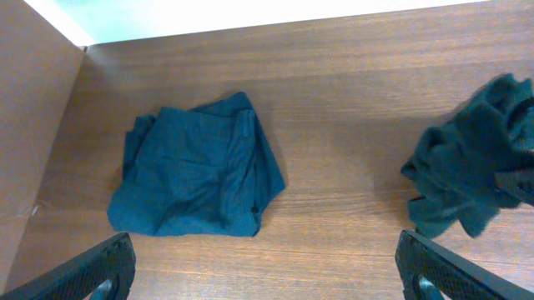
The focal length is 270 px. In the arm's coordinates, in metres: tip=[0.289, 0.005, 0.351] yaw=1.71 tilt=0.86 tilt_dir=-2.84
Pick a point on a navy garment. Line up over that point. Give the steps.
Navy garment: at (203, 180)
Spot straight below the gripper: (306, 258)
Error right in the picture ≈ -0.175 m
Error up in the picture ≈ 0.127 m
Picture right, in the arm's axes = (cos(yaw), sin(yaw)) = (cos(1.71), sin(1.71)) = (-0.139, 0.990)
Picture up, in the arm's axes = (-sin(yaw), cos(yaw)) = (-0.990, -0.139)
Move = error right × picture right + error up × picture up = -0.175 × (-0.139, 0.990) + 0.127 × (-0.990, -0.139) = (-0.101, -0.191) m
New position = tip + move = (0.289, 0.005) + (-0.101, -0.191) = (0.188, -0.186) m
Distance to move = √((-0.101)² + (-0.191)²) = 0.216 m
Lined up before moving (within 0.02 m)? 0.216 ≥ 0.02, so no
